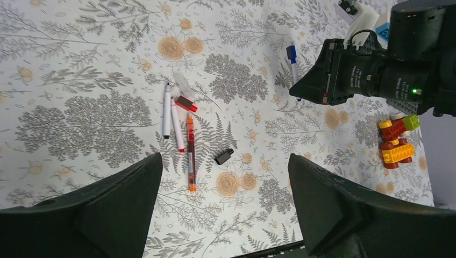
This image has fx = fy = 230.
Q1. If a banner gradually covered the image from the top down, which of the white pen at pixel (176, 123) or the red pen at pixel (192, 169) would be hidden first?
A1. the white pen

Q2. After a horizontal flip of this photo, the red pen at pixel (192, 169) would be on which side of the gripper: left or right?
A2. right

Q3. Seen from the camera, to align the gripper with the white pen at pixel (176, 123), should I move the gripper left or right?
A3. left

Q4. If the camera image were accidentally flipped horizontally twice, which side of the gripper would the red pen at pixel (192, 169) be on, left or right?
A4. left

